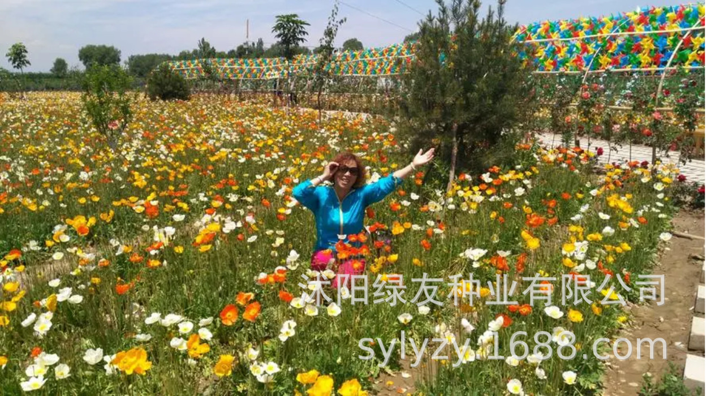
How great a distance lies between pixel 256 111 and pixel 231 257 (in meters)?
10.4

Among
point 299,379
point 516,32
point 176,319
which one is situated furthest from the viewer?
point 516,32

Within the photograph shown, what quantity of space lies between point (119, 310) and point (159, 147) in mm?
4769

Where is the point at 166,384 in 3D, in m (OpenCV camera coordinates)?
(-0.75, 0.75, 2.06)

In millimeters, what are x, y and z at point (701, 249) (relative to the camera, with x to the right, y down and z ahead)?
(3119, 459, 4617)

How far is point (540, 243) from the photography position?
374 centimetres

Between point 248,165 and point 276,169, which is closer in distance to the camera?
point 276,169

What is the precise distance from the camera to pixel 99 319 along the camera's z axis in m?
2.68

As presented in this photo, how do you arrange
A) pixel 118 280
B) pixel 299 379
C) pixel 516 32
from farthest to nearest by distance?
pixel 516 32 > pixel 118 280 > pixel 299 379

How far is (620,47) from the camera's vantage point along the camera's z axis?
38.8 ft

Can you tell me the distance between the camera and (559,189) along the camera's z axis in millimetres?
5566

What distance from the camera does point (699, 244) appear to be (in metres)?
4.73

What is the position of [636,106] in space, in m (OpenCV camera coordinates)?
(3.94, -1.28, 7.15)

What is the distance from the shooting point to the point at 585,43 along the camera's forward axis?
12531 millimetres

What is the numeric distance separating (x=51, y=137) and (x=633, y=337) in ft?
32.6

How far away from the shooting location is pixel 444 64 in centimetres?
542

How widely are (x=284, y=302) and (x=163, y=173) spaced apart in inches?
159

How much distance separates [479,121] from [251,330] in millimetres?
3670

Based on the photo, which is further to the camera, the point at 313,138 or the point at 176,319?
the point at 313,138

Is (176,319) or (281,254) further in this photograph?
(281,254)

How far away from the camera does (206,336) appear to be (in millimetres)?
2268

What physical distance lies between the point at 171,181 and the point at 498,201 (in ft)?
11.9

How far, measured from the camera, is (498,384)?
2377mm
